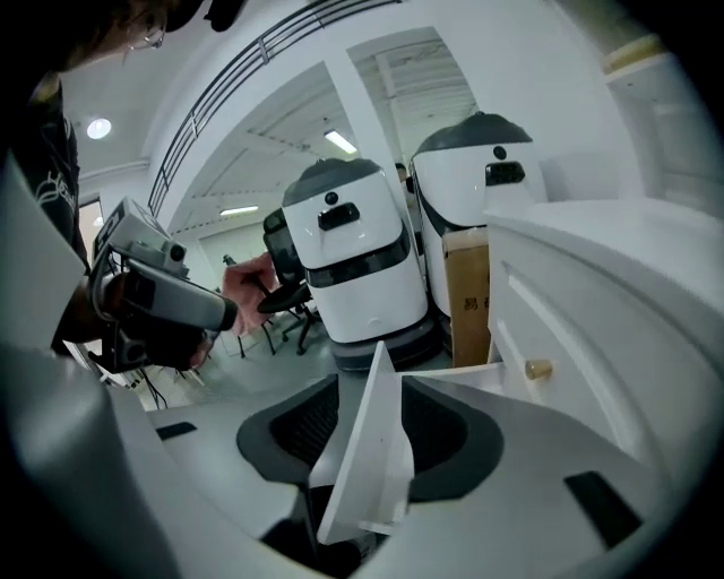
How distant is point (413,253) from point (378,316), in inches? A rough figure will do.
Looks like 14 inches.

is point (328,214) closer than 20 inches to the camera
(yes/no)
No.

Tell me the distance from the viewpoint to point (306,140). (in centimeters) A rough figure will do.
Around 238 centimeters.

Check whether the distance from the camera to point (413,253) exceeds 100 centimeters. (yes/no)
No.

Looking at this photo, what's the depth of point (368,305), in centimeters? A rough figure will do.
I'd estimate 82 centimeters.

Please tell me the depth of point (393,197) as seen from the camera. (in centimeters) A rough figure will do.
The depth is 71 centimeters.

